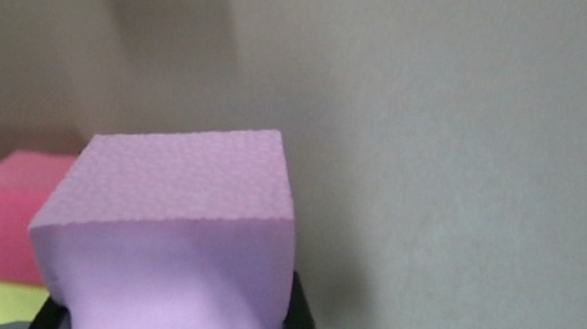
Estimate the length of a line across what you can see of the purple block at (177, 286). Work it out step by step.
Actual size ~ 5.5 cm
Opposite edges: (49, 286), (289, 286)
Size in pixels = 289 - 49 = 240 px
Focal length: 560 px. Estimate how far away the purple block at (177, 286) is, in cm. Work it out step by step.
Distance = focal length * actual size / size in pixels = 560 * 5.5 / 240 = 12.8 cm
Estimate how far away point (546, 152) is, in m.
0.308
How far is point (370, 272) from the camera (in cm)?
34.7
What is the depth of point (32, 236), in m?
0.124
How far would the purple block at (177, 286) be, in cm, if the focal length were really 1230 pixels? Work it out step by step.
Distance = focal length * actual size / size in pixels = 1230 * 5.5 / 240 = 28.2 cm
